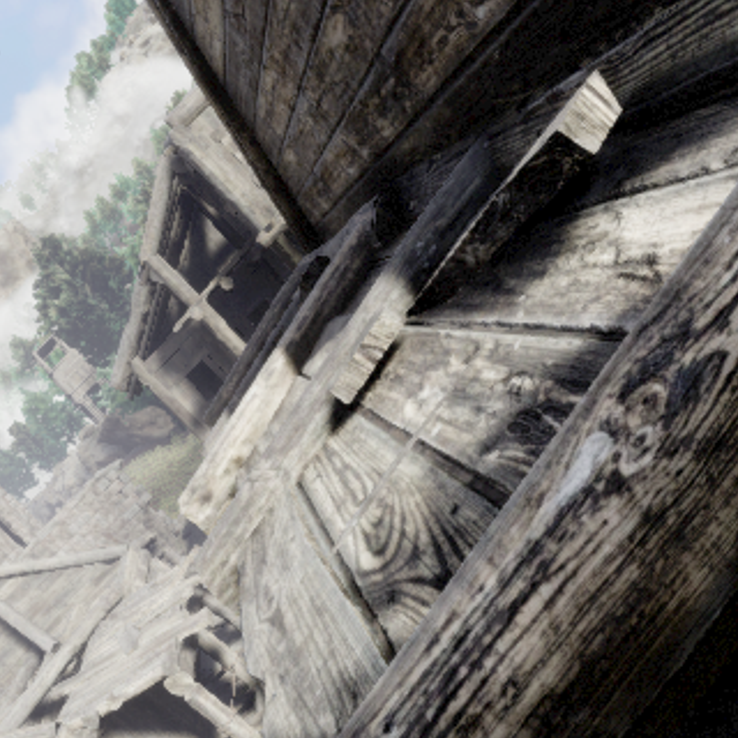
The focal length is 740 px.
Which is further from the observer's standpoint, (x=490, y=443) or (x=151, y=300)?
(x=151, y=300)

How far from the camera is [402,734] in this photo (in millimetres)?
1160

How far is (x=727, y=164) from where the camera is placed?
70.9 inches

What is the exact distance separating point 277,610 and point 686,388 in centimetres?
149

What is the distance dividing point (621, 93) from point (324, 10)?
6.68 feet

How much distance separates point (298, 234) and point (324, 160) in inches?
118

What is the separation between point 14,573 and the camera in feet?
68.4

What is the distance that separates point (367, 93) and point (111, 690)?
41.3 feet

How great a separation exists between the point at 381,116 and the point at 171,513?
121 ft

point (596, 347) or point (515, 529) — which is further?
point (596, 347)

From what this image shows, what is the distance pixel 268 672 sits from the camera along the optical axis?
2.00 metres

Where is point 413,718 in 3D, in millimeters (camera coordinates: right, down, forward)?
(71, 569, 1163)

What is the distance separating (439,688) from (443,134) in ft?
11.0

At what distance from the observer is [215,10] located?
5.28 m

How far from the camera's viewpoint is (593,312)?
188 cm

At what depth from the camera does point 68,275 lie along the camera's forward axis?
69.8 m

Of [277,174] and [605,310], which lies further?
[277,174]

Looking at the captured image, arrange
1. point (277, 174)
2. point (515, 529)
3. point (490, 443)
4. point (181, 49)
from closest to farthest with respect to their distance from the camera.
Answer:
point (515, 529), point (490, 443), point (181, 49), point (277, 174)

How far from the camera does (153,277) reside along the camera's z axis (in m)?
17.8

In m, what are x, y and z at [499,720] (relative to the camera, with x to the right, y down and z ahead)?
(0.20, 0.54, 1.12)

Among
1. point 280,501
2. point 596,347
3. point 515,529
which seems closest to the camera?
point 515,529

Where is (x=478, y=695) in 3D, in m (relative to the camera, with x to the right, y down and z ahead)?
(0.17, 0.51, 1.14)

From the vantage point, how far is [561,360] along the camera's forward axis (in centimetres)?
185
